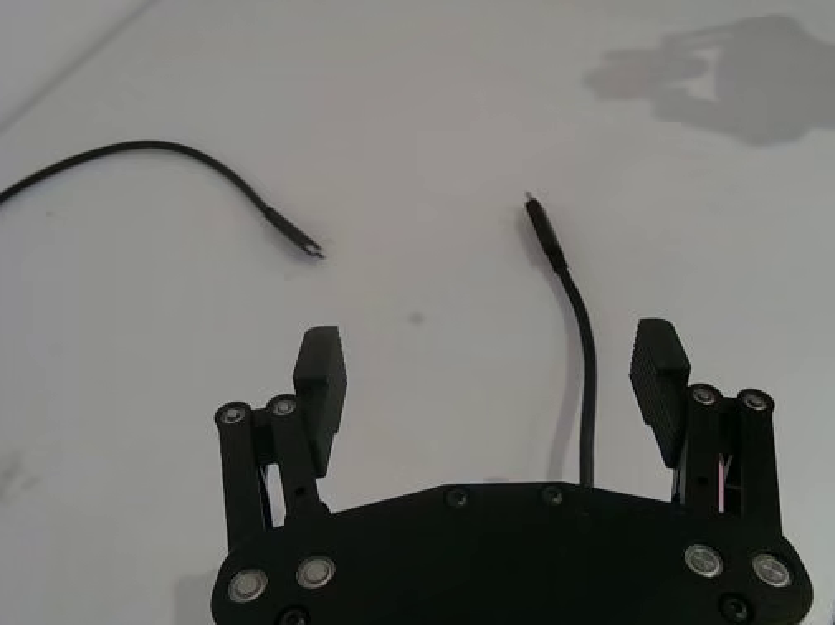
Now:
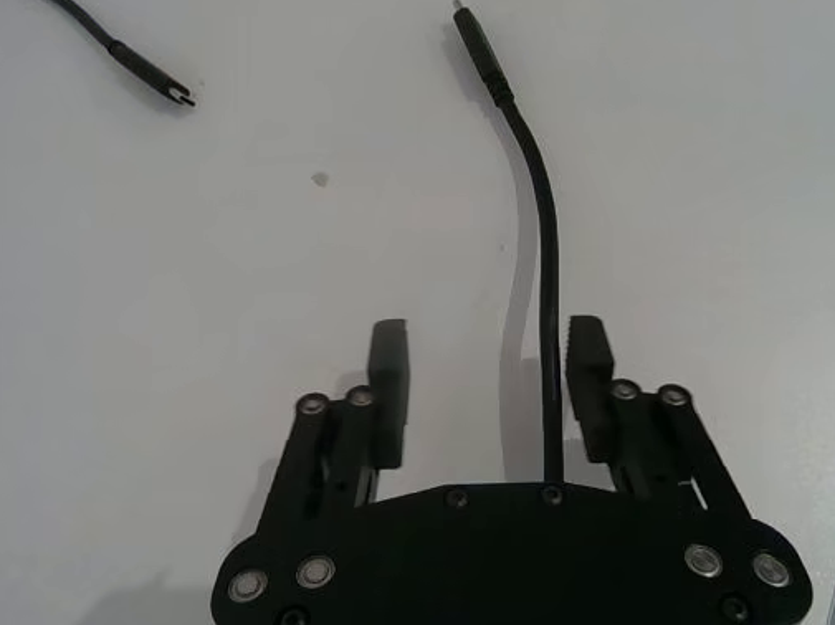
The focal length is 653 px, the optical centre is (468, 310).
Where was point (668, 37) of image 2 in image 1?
[695, 226]
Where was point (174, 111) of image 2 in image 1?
[308, 262]
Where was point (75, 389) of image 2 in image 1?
[209, 471]
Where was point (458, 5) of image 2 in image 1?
[529, 197]
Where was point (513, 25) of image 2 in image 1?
[572, 211]
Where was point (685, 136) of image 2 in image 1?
[706, 304]
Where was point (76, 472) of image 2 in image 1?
[204, 538]
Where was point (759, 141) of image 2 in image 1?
[766, 312]
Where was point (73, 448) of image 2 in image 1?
[203, 519]
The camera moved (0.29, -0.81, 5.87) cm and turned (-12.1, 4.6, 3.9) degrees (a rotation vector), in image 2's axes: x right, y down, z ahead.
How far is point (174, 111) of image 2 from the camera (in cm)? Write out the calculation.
Same point in image 1: (308, 262)
Lens distortion: small
With the camera's turn undone = (308, 262) rotated by (12.1, -4.6, -3.9) degrees = (236, 130)
Disparity in x = 236 - 174 = 62 px
Pixels from centre = 236 - 468 = -232 px
Depth = (focal length * move right - pixels from centre * move ahead) / disparity = (653 * 0.29 - (-232) * 5.87) / 62 = (189.37 - (-1361.84)) / 62 = 1551.21 / 62 = 25.0 cm
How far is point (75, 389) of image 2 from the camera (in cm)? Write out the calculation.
Same point in image 1: (209, 471)
Lens distortion: small
With the camera's turn undone = (209, 471) rotated by (12.1, -4.6, -3.9) degrees = (163, 352)
Disparity in x = 163 - 75 = 88 px
Pixels from centre = 163 - 468 = -305 px
Depth = (focal length * move right - pixels from centre * move ahead) / disparity = (653 * 0.29 - (-305) * 5.87) / 88 = (189.37 - (-1790.35)) / 88 = 1979.72 / 88 = 22.5 cm
